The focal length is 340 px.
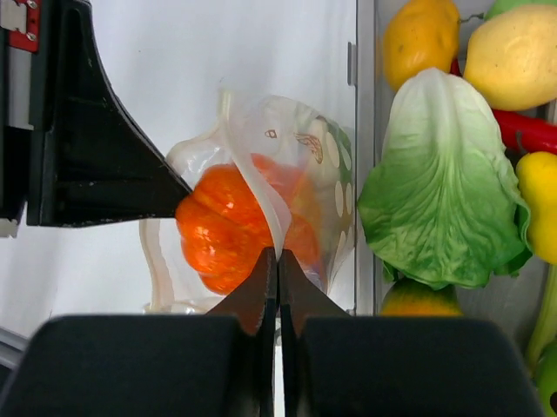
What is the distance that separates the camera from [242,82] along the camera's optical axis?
1.310ft

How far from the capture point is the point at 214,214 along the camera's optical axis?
0.18 metres

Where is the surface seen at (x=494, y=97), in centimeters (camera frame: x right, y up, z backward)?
(16.8, 9.1, -26.6)

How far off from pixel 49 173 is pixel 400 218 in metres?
0.21

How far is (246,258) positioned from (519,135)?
0.24 meters

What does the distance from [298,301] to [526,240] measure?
220 millimetres

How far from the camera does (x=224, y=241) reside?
17.1cm

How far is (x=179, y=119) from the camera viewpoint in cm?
42.0

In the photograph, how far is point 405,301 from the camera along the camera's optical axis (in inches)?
10.33

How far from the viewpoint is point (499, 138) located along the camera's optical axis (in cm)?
25.1

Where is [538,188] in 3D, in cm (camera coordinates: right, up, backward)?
(18.2, 1.7, -23.9)

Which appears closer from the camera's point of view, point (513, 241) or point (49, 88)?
point (49, 88)

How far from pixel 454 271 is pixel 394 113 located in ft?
0.43

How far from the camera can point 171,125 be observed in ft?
1.39

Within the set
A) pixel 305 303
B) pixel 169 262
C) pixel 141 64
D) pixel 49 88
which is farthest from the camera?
pixel 141 64

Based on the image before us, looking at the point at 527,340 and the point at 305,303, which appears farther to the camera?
the point at 527,340

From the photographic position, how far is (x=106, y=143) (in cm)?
16.1
